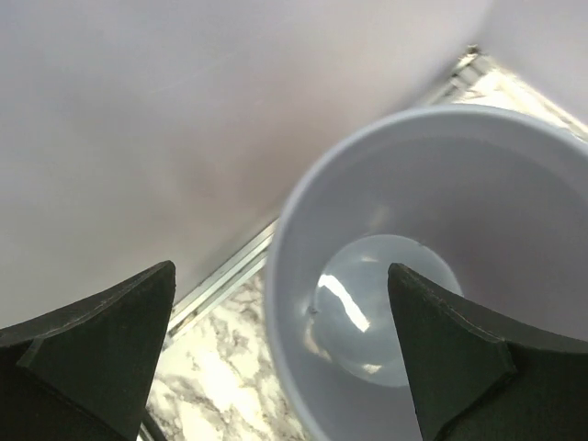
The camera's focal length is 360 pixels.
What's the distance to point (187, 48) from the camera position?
~20 centimeters

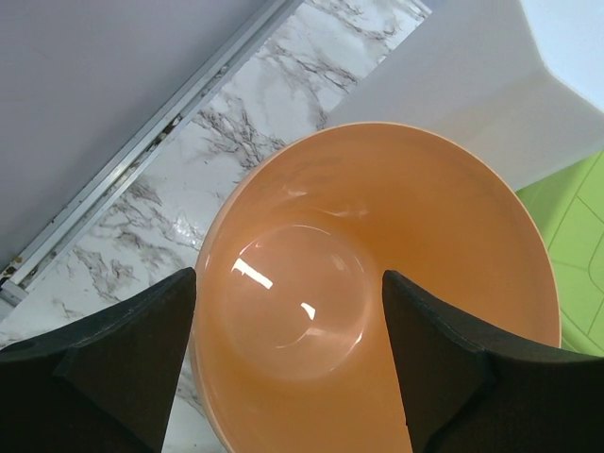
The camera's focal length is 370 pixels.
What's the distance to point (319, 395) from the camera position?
~31 centimeters

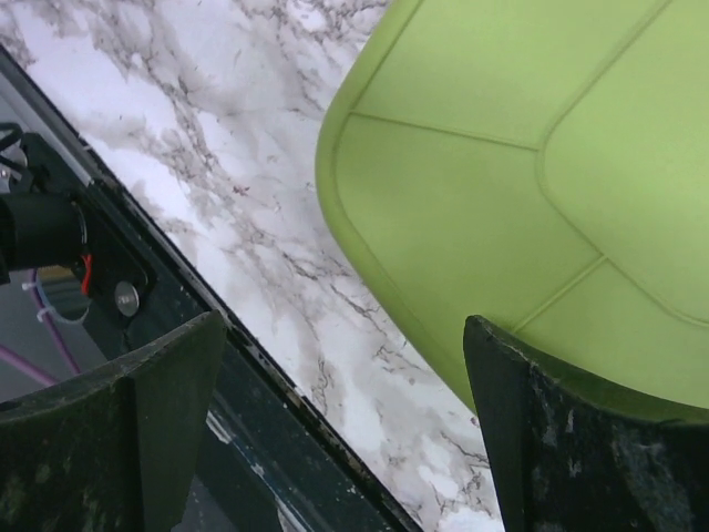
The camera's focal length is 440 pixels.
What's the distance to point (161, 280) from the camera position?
~35 centimeters

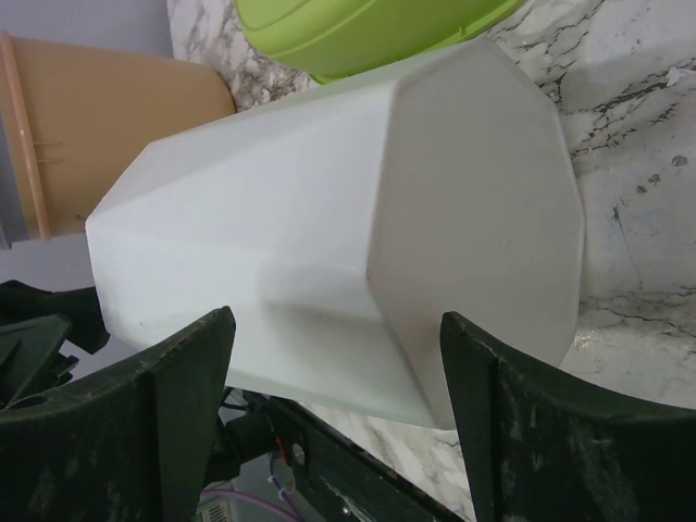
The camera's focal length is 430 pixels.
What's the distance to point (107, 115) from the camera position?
~46 centimeters

